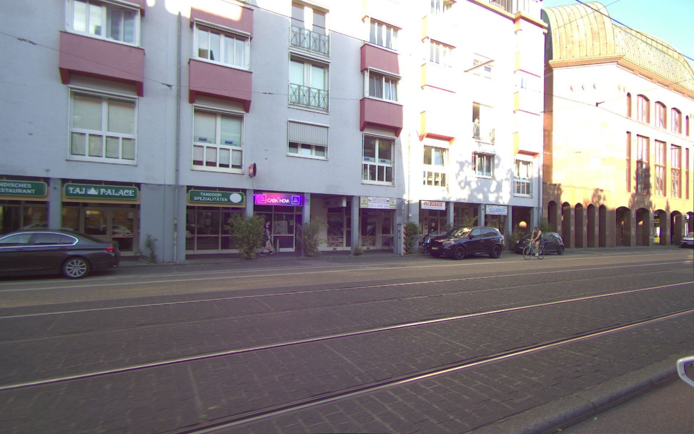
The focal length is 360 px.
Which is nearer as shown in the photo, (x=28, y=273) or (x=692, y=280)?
(x=692, y=280)

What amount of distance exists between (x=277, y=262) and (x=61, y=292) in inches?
325

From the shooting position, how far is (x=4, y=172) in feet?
39.9

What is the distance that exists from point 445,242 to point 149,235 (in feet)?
45.4

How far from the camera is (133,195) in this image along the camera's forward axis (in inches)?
552

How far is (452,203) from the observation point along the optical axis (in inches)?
1042

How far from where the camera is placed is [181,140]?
14.8 meters

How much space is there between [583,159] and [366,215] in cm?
2194

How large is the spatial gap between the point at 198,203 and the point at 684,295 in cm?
1580

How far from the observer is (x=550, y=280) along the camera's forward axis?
31.8 ft

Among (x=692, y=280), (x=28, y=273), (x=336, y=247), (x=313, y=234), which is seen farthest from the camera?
(x=336, y=247)

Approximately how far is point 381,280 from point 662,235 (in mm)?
42167

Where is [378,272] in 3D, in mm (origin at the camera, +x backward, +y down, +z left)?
(-11592, 1652, -932)

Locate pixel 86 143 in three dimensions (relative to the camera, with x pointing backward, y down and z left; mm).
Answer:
(-13515, -2790, 10011)

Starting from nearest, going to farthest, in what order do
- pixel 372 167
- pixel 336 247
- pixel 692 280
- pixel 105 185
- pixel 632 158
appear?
pixel 692 280 → pixel 105 185 → pixel 336 247 → pixel 372 167 → pixel 632 158

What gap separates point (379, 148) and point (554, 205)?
15400 mm

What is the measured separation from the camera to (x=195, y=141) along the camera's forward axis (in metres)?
15.3

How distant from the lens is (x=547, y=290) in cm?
800

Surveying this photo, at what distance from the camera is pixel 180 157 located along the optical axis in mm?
14820

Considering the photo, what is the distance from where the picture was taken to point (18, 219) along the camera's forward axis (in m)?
14.6

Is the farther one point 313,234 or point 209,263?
point 313,234

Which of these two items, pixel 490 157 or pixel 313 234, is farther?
pixel 490 157

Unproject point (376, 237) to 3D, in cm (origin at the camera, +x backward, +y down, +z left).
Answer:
(-2322, 112, -177)
